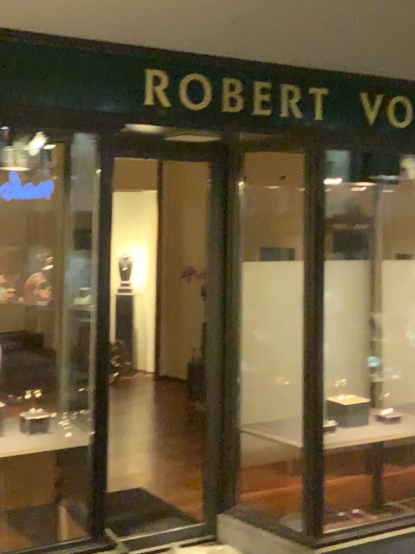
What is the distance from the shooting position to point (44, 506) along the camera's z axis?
4.46 m

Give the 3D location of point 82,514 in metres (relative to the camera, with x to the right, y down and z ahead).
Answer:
(-0.63, 1.18, 4.62)

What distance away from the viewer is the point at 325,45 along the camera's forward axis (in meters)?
4.89

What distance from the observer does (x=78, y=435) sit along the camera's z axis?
459 cm

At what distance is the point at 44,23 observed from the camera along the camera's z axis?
4.08 metres

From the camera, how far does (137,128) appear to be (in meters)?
4.46

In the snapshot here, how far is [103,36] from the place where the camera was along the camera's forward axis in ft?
14.0

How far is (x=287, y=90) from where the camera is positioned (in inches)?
190

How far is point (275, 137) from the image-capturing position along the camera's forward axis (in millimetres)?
4894

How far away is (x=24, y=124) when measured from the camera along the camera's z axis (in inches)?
164
